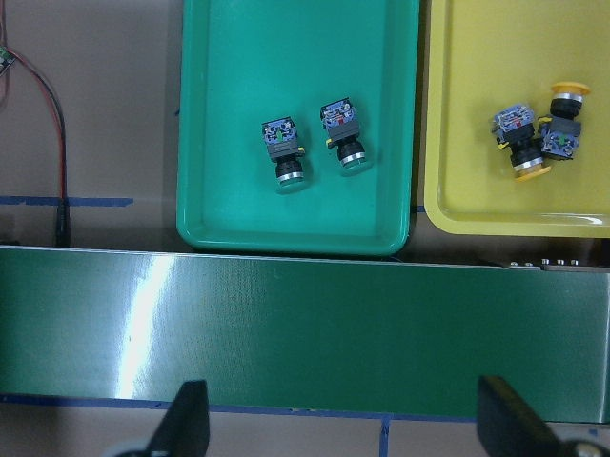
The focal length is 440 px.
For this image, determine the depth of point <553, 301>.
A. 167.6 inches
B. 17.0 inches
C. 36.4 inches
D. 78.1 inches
B
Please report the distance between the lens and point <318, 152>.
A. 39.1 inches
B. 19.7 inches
B
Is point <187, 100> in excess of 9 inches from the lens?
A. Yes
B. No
A
